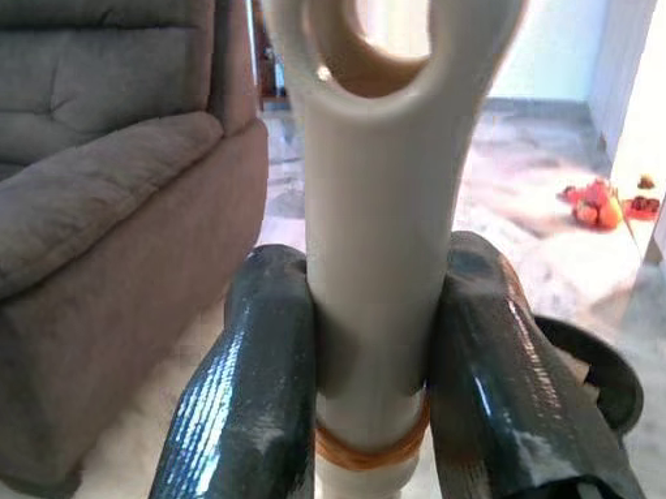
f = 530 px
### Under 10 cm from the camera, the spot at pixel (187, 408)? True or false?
true

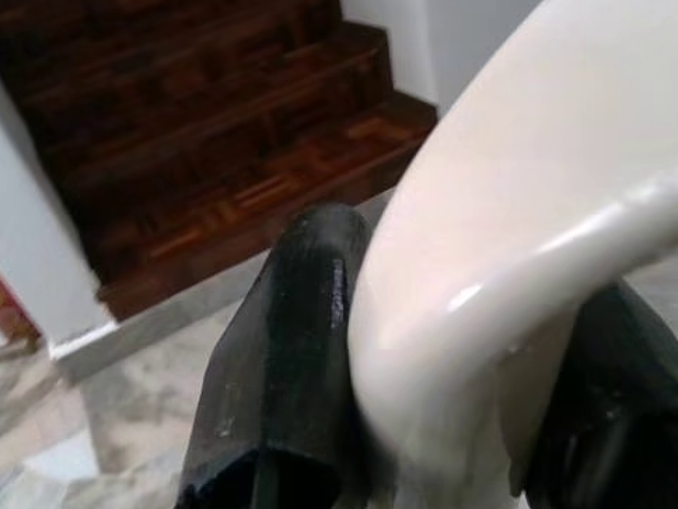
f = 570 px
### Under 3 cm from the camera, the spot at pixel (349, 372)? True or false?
false

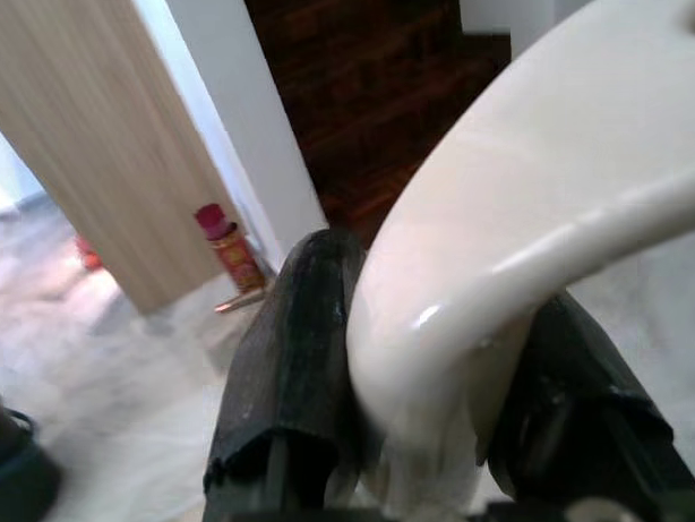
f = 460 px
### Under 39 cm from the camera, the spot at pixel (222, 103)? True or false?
false

